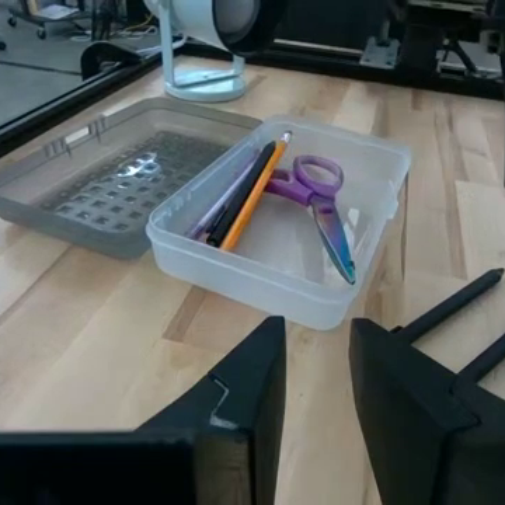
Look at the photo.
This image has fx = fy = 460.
Prompt: What's the straight-line gap from fingertip to the orange pencil (metres)? Digits only.
Response: 0.20

Prompt: Give the distance from the end effector fingertips to the purple-handled scissors. In metres, please. Digits only.
Response: 0.26

Prompt: My fingers vs the lilac pen: how far apart, left to right (metres)? Digits only. Positive means right.
Response: -0.06

Prompt: From the tips of the fingers, how far forward along the approach axis is the lilac pen (metres)? Digits only.
Response: 0.21

